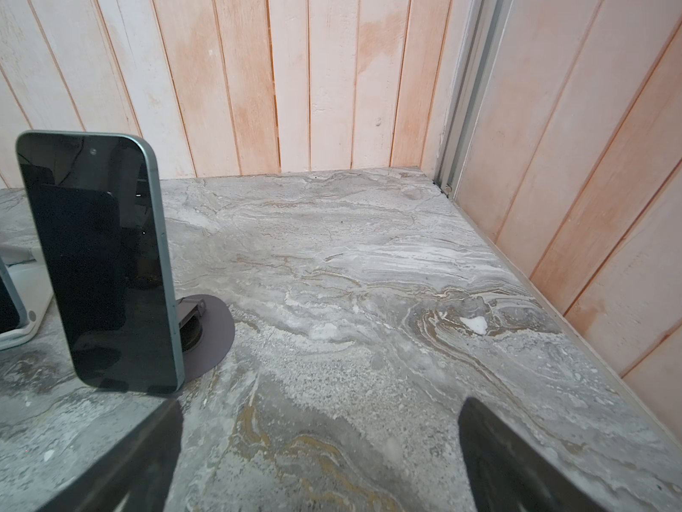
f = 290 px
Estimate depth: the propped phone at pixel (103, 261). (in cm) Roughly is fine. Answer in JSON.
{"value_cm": 15}
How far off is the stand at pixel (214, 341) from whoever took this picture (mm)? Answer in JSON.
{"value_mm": 229}
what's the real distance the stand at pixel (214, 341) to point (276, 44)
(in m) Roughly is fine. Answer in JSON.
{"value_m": 0.37}
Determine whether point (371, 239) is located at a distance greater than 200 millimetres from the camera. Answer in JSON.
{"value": true}
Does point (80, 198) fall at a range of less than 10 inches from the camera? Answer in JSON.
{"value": true}
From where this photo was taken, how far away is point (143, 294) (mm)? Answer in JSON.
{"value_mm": 160}
